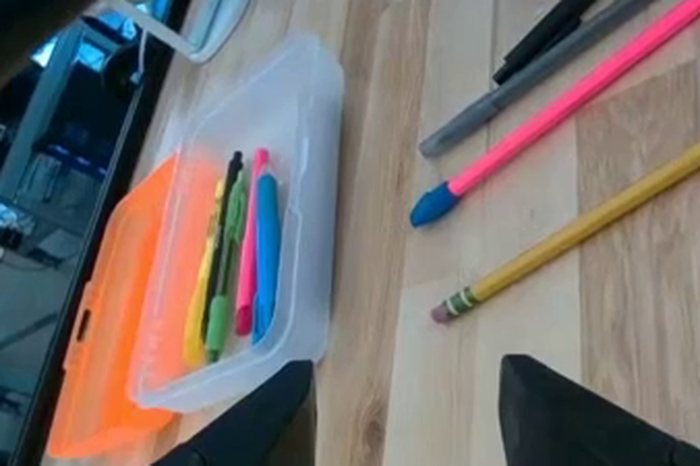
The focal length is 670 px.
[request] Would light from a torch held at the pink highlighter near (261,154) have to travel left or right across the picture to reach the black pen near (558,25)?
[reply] right
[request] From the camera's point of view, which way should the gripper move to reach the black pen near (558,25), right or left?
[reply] right
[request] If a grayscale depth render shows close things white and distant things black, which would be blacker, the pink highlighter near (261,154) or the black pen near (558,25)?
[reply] the pink highlighter
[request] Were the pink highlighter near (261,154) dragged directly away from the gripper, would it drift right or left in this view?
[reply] left
